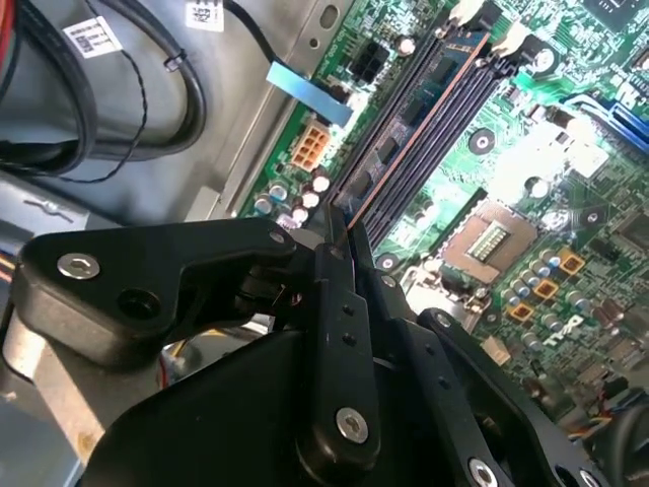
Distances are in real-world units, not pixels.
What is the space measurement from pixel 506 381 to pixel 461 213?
114mm

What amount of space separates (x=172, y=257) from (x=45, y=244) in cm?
2.2

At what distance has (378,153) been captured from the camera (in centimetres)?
17.4

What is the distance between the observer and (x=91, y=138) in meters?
0.163

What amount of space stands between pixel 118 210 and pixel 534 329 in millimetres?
244

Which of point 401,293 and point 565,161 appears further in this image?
point 565,161

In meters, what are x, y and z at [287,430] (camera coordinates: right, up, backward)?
(-0.006, -0.031, -0.066)

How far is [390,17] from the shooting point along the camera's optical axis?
15.5 centimetres

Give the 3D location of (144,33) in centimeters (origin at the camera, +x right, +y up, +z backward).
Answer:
(-7.6, 8.8, -16.7)

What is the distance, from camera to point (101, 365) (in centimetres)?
6.5

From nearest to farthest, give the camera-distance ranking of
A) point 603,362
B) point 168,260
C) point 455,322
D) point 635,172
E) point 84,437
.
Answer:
point 84,437, point 168,260, point 455,322, point 635,172, point 603,362

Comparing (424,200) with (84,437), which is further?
(424,200)

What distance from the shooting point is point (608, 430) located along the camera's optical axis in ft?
0.668

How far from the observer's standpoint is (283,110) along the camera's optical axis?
0.595 feet

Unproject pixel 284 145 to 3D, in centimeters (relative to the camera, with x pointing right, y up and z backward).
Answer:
(-1.8, 4.4, -18.0)

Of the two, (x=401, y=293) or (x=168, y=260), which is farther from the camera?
(x=401, y=293)

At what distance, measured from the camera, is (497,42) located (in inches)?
5.87

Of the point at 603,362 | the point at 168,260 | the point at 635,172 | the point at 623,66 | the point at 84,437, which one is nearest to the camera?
the point at 84,437

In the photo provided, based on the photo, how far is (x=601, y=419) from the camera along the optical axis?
8.58 inches

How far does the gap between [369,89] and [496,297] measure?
0.136m

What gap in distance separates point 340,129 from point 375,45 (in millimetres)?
35

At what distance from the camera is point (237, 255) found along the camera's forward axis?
3.76 inches

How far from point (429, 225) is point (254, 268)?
0.400 ft
